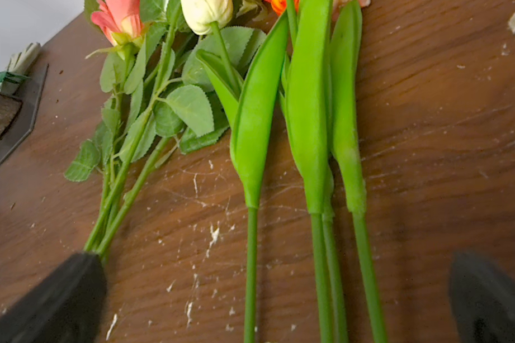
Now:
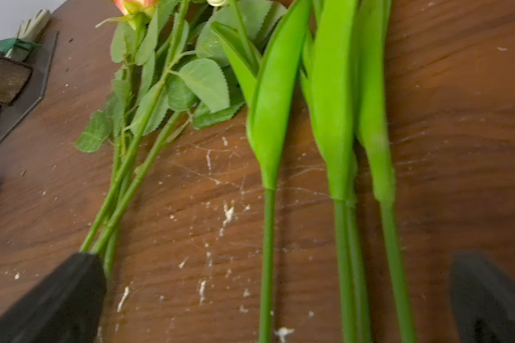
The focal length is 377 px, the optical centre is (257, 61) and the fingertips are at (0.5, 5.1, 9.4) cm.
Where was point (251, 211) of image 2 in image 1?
[235, 231]
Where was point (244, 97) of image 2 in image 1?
[228, 120]
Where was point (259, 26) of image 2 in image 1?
[241, 52]
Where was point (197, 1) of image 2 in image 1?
[183, 31]
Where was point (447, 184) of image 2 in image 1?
[414, 194]
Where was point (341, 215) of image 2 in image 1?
[317, 229]
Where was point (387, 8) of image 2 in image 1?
[358, 32]
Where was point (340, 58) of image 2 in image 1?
[314, 79]
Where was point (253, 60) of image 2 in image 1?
[235, 85]
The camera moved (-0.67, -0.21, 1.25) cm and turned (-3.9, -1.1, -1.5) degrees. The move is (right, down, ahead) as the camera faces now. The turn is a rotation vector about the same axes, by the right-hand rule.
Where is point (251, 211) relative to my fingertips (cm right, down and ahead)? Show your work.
Same point in image 1: (235, 231)
Lens distortion: small, but non-square pixels can throw off triangulation
Estimated depth ≈ 20.9 cm
Right of the camera ≈ -0.4 cm
Down from the camera ≈ 7.7 cm
Offset = (right, down, depth) - fingertips = (-0.4, 7.7, 20.9) - (0.5, 5.1, 9.4) = (-0.9, 2.6, 11.5) cm
If I closed now, would that point be between the fingertips? no
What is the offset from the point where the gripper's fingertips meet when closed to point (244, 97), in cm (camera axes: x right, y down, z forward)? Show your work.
Same point in image 1: (228, 120)
Lens distortion: small
With the camera's turn undone = (228, 120) rotated by (3.9, 1.1, 1.5) degrees = (234, 93)
Disparity in x = 234 - 244 = -10 px
Pixels from centre = 234 - 257 = -23 px
Depth = (focal length · move right - pixels from centre · move ahead) / disparity = (377 · (-0.67) - (-23) · 1.25) / (-10) = (-252.59 - (-28.75)) / (-10) = -223.84 / (-10) = 22.4 cm
Right of the camera = (x - centre x) · depth / focal length = (244 - 257) · 22.4 / 377 = -0.8 cm
Down from the camera = (y - centre y) · depth / focal length = (97 - 61) · 22.4 / 377 = 2.1 cm
Offset = (right, down, depth) - fingertips = (-0.8, 2.1, 22.4) - (0.5, 5.1, 9.4) = (-1.3, -3.0, 13.0) cm
If I closed now, would that point be between the fingertips? no
